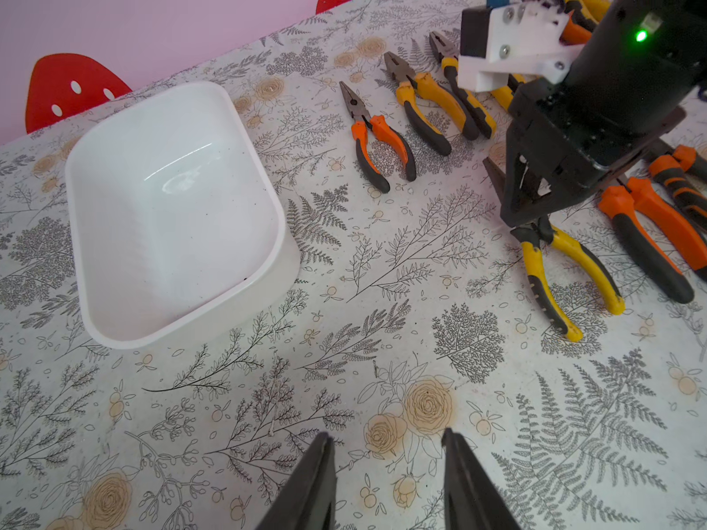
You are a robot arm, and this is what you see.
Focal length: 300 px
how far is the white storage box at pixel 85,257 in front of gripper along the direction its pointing In the pointing direction, the distance still to close between the jaws and the white storage box at pixel 85,257 is 6.1 inches.
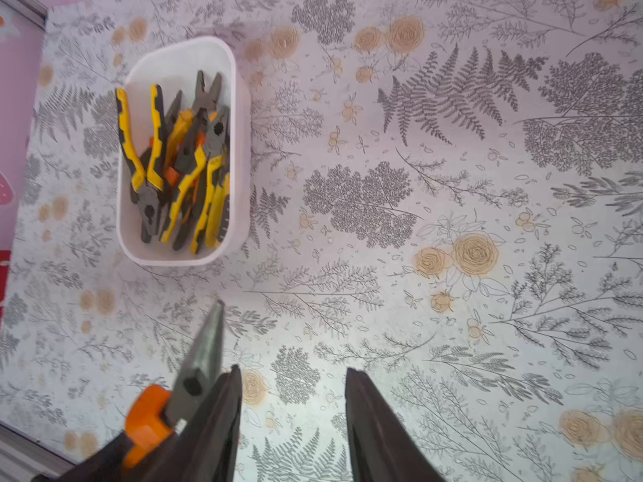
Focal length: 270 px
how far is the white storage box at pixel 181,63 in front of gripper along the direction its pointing In the pointing direction, the distance still to close between the jaws and the white storage box at pixel 181,63 is 13.6 inches.
